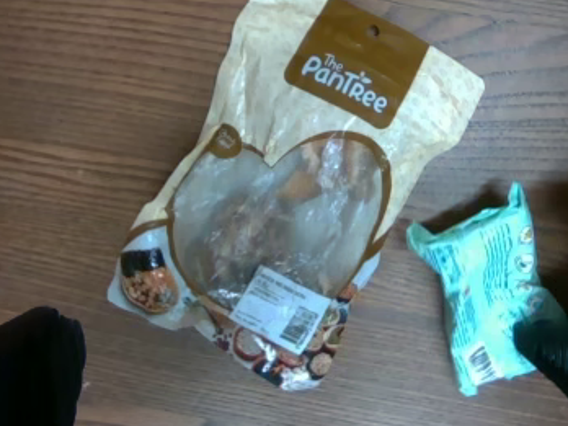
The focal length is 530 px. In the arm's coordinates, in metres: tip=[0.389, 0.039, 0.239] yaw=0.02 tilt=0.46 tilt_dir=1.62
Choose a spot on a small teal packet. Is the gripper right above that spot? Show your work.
Small teal packet: pixel (479, 255)
Spot straight below the gripper: (327, 211)
Error right in the picture ≈ 0.087 m
Error up in the picture ≈ -0.024 m
Picture right, in the arm's axes = (cos(yaw), sin(yaw)) = (cos(0.02), sin(0.02)) = (1.000, 0.020)
Picture up, in the arm's axes = (-sin(yaw), cos(yaw)) = (-0.020, 1.000)
Move = error right × picture right + error up × picture up = 0.087 × (1.000, 0.020) + (-0.024) × (-0.020, 1.000) = (0.087, -0.022) m
Target = tip + move = (0.389, 0.039) + (0.087, -0.022) = (0.476, 0.017) m
Distance to move = √(0.087² + (-0.022)²) = 0.090 m
Lined up (within 0.02 m)? 0.090 ≥ 0.02, so no
